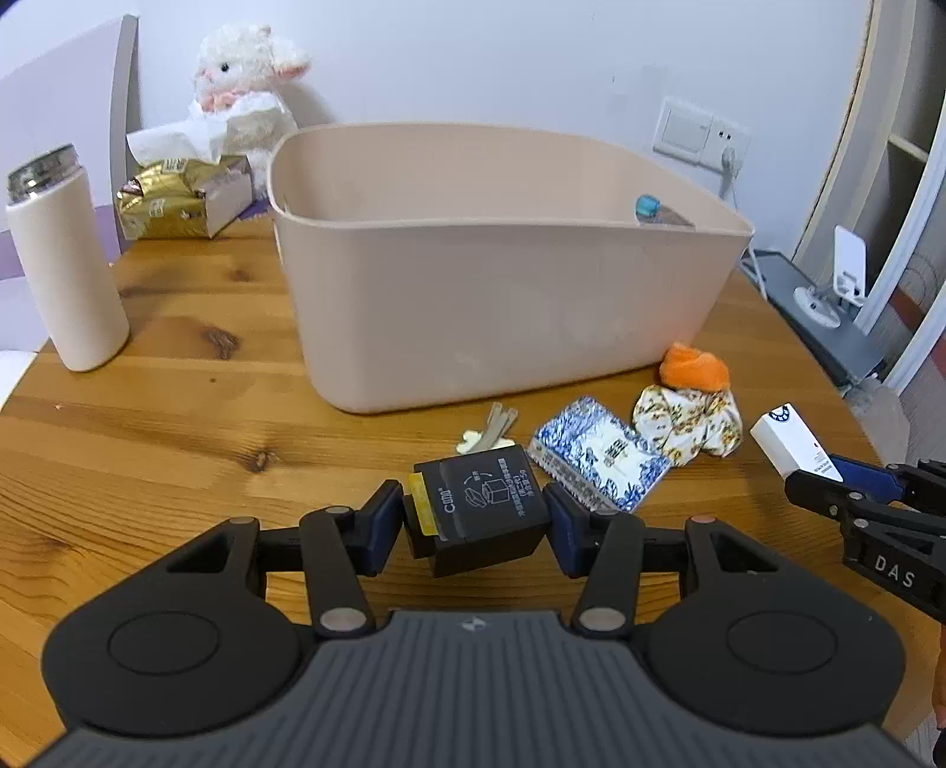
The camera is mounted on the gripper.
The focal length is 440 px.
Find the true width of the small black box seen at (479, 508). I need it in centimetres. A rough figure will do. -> 4 centimetres
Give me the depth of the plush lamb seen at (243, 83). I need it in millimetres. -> 349 millimetres
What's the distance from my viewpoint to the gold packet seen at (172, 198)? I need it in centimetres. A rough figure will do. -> 33 centimetres
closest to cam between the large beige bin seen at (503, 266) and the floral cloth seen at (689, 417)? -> The large beige bin
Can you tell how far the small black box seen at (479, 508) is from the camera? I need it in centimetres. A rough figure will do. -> 12 centimetres
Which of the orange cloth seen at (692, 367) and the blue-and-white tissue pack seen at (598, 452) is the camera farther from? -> The orange cloth
